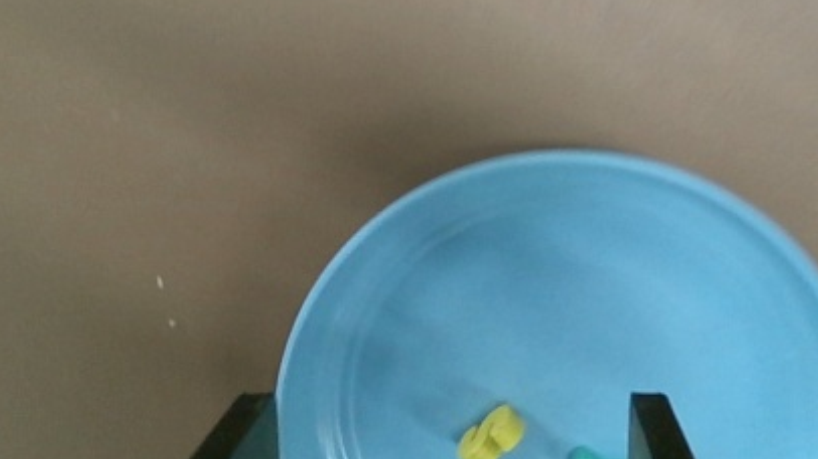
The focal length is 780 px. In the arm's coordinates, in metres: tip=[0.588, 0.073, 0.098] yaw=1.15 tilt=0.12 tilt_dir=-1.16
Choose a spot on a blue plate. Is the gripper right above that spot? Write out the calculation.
Blue plate: at (557, 282)
Spot straight below the gripper: (495, 258)
Offset right in the picture ≈ 0.022 m
Offset up in the picture ≈ -0.009 m
Picture right, in the arm's axes = (cos(yaw), sin(yaw)) = (cos(1.15), sin(1.15)) = (0.408, 0.913)
Picture up, in the arm's axes = (-sin(yaw), cos(yaw)) = (-0.913, 0.408)
Move = offset right * picture right + offset up * picture up = 0.022 * (0.408, 0.913) + (-0.009) * (-0.913, 0.408) = (0.017, 0.016) m
New position = tip + move = (0.588, 0.073) + (0.017, 0.016) = (0.605, 0.089) m
Distance to move = sqrt(0.017^2 + 0.016^2) = 0.023 m
Lined up (within 0.02 m)? 0.023 >= 0.02, so no
